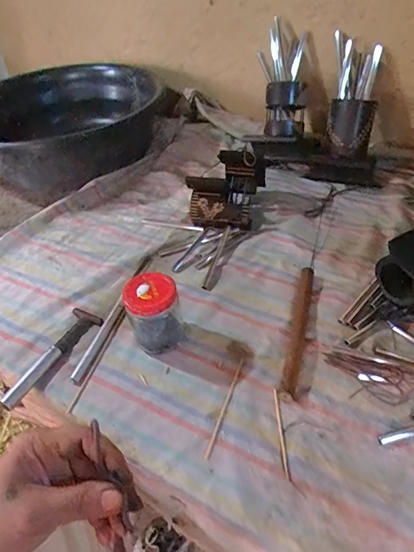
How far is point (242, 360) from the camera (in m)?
0.493
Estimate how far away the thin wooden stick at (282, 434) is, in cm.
45.1
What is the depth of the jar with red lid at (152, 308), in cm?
52.5
